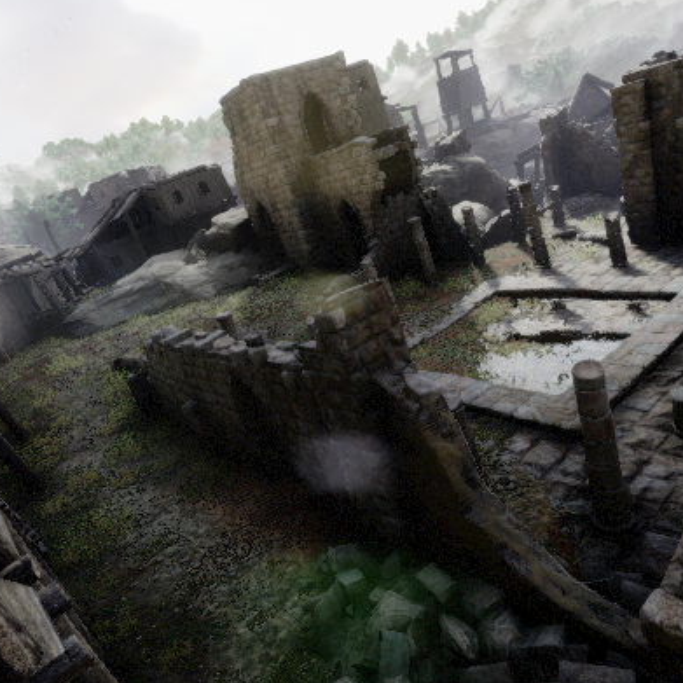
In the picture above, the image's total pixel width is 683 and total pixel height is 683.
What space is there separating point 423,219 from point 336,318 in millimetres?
22264

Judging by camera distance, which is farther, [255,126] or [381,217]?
[255,126]

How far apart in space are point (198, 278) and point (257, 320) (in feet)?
28.5

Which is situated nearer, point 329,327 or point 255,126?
point 329,327

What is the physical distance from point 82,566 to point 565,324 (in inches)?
670

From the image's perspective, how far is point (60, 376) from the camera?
2596 centimetres

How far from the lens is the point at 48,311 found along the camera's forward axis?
33408mm

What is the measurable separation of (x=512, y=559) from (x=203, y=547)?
301 inches

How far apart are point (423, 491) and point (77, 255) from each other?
42.8 metres

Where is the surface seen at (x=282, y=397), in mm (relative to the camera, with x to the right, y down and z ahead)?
(-1268, 1206, 11805)

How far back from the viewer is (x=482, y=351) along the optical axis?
65.7 feet

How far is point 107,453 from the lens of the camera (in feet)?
63.9

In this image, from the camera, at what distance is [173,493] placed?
15.7m

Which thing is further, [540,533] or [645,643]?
[540,533]

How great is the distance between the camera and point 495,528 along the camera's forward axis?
8.41 metres

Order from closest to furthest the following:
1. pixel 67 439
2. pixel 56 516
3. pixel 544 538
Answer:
pixel 544 538 → pixel 56 516 → pixel 67 439

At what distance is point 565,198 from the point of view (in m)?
35.9

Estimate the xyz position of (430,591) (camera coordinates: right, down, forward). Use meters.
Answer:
(1.43, 4.04, 8.84)

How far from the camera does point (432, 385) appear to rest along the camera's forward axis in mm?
8645

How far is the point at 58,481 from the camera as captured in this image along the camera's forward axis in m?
18.3

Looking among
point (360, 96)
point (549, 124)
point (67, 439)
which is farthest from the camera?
point (360, 96)

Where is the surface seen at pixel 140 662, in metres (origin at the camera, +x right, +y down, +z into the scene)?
(-3.73, 5.97, 10.07)

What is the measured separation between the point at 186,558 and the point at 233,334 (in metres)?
9.33
